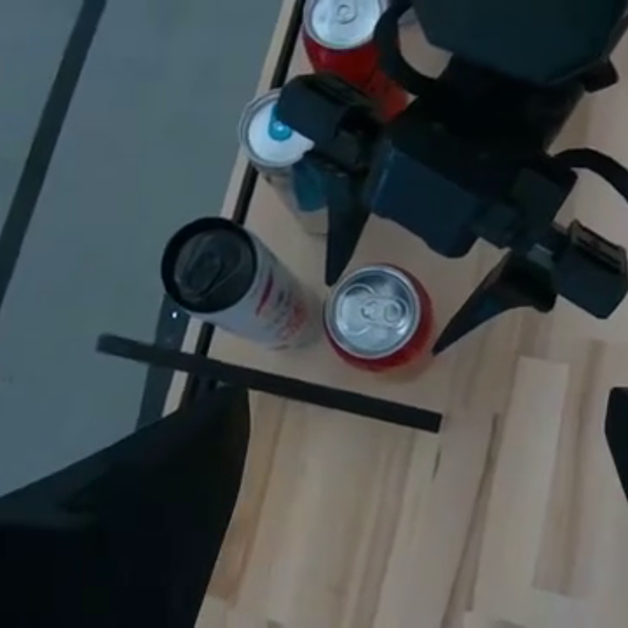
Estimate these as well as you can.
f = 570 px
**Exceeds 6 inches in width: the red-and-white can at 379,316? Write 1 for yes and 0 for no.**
0

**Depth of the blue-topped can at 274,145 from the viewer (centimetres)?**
About 33.7 centimetres

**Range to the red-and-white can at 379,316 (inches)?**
About 12.6 inches

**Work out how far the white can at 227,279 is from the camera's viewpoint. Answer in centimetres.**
About 30.0 centimetres

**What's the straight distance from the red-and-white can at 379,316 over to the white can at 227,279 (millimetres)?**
About 85 millimetres

